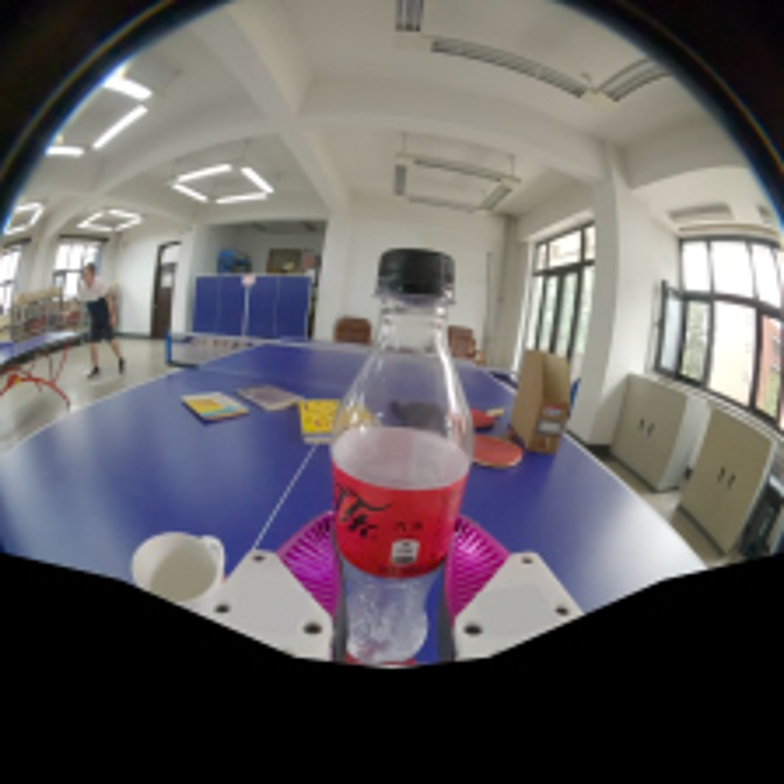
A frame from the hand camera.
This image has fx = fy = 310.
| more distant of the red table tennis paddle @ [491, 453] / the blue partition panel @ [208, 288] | blue partition panel |
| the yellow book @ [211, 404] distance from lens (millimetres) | 770 |
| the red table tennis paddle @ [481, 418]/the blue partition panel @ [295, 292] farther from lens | blue partition panel |
